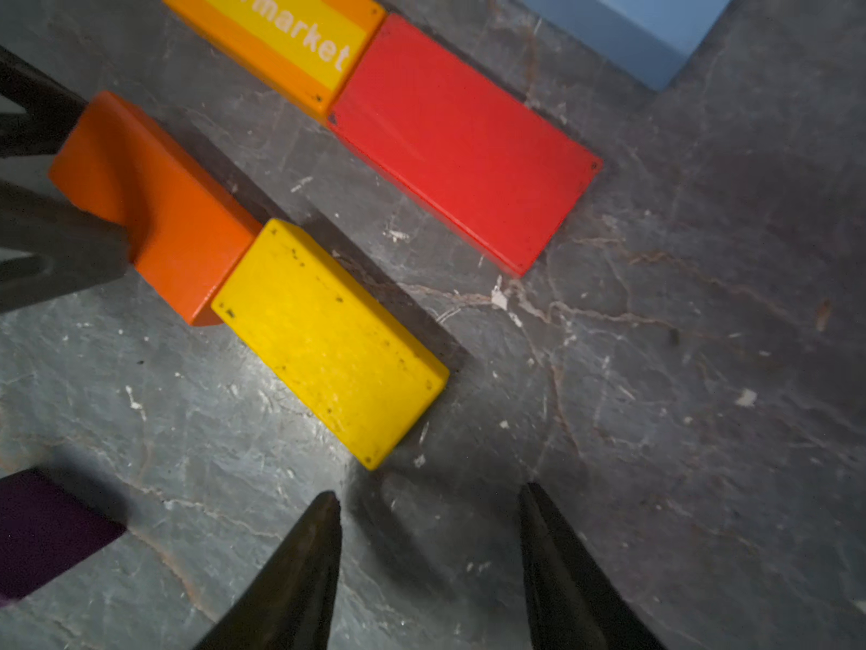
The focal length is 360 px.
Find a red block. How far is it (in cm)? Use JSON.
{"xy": [445, 134], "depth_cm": 8.4}
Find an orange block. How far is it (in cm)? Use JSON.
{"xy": [124, 170], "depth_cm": 9.8}
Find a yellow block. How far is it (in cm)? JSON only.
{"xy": [362, 373], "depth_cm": 8.9}
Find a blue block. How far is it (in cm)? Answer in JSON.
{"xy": [647, 34], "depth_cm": 7.9}
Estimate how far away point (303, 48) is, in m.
0.090
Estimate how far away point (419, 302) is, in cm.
10.0
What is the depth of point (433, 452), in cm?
10.1
